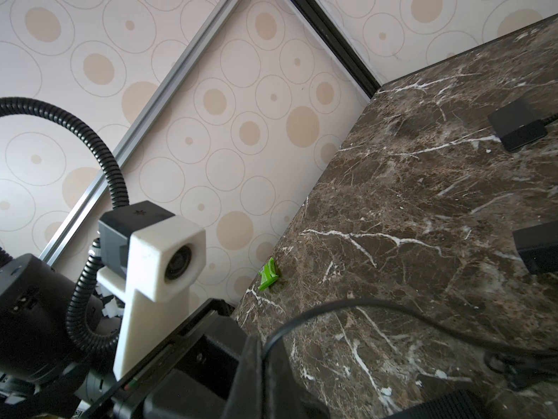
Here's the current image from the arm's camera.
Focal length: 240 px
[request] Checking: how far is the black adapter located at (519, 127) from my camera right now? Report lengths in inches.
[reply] 10.6
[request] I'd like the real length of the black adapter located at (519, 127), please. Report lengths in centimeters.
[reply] 5.3
